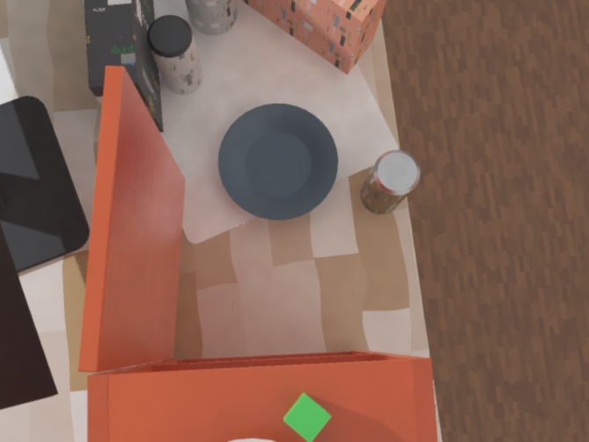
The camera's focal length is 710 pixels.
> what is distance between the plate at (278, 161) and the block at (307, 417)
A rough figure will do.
Measured point to point, the plate at (278, 161) and the block at (307, 417) are 50 centimetres apart.
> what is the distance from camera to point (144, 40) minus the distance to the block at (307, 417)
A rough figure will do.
From the viewpoint, point (144, 40) is farther than the block at (307, 417) by approximately 36 centimetres.
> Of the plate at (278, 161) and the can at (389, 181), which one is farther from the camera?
Of the can at (389, 181) and the plate at (278, 161), the camera is farther from the plate.
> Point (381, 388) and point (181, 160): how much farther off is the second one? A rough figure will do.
The range offset of point (181, 160) beyond point (381, 388) is 43 centimetres.
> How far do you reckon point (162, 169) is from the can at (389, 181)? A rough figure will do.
Measured in 3D, the distance from point (162, 169) to the can at (389, 181) is 25 centimetres.
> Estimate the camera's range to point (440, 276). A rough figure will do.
From where the picture was taken, point (440, 276) is about 169 centimetres away.
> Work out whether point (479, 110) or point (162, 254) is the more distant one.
Ranking point (479, 110) and point (162, 254) by depth, the farther comes out as point (479, 110).
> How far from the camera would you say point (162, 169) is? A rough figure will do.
The camera sees point (162, 169) at a depth of 74 centimetres.
